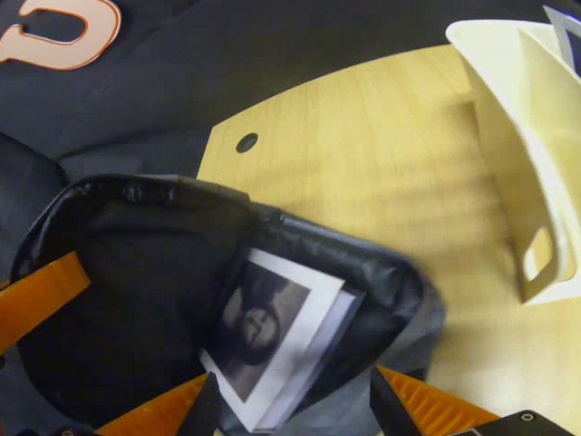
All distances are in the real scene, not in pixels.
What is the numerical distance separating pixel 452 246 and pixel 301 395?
226 millimetres

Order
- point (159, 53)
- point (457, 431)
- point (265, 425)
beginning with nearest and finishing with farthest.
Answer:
point (457, 431) → point (265, 425) → point (159, 53)

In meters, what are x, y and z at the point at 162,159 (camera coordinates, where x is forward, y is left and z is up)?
(0.818, 0.386, 0.214)

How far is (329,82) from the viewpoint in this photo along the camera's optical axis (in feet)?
1.801

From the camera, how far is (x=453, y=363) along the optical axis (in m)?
0.210

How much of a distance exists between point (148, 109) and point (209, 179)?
26.7 centimetres

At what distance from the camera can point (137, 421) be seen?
0.074 metres

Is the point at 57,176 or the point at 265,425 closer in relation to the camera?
the point at 265,425

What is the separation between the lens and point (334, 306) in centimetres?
21.3

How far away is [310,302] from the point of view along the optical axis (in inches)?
8.98

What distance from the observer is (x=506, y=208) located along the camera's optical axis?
242mm

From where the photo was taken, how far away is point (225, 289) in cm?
30.8

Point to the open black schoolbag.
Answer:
(135,290)

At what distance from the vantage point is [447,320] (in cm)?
23.6

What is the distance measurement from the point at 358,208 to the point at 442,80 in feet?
1.013

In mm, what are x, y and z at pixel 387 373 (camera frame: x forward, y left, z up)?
(123, -51, -88)

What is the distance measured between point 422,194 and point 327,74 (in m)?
0.418

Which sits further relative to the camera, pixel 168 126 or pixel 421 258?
pixel 168 126
